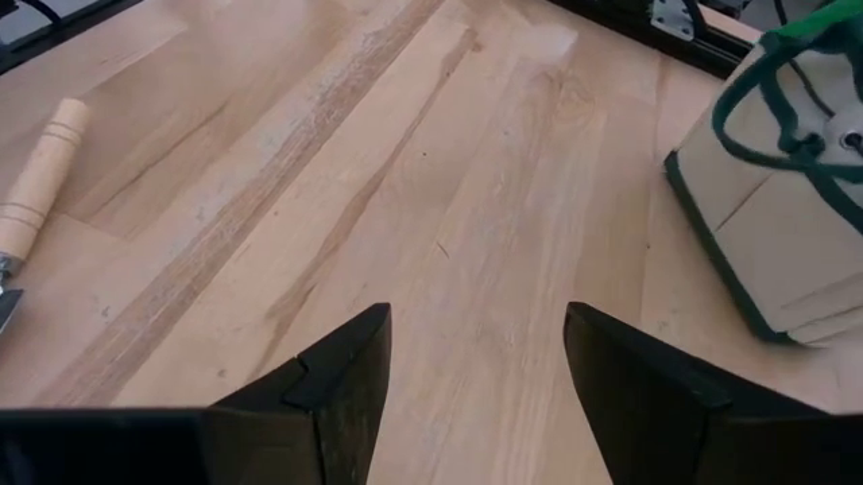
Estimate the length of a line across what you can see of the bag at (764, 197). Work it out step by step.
Physical span ≈ 18.4 cm
Edge pixels: (764, 35), (764, 336)
Span in the image = 336 - 35 = 301 px
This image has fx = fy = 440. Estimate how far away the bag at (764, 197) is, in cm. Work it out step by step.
Distance from the camera = focal length · physical span / span in the image = 440 · 18.4 / 301 = 26.9 cm
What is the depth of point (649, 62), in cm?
46.3
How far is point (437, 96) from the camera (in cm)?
34.8
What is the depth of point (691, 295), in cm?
29.7
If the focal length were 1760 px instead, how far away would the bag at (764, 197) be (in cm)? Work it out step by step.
Distance from the camera = focal length · physical span / span in the image = 1760 · 18.4 / 301 = 107.6 cm
